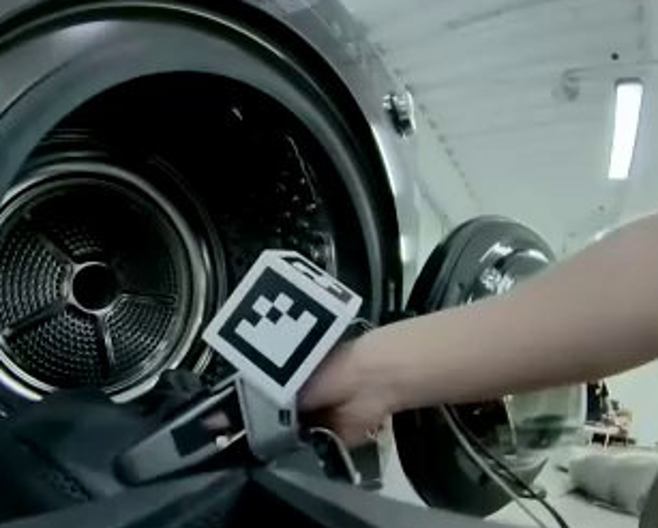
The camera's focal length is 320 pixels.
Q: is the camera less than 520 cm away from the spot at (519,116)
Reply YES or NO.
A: YES
